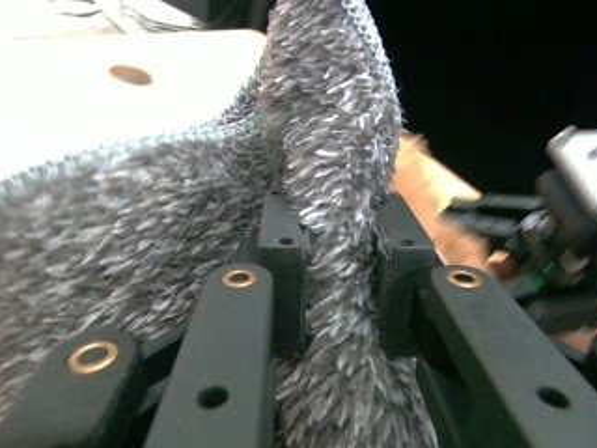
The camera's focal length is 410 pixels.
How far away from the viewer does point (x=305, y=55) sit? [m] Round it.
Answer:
0.10 m.
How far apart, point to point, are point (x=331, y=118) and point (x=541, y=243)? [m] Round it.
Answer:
0.17 m.
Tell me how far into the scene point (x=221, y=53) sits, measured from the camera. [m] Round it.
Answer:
0.53 m.
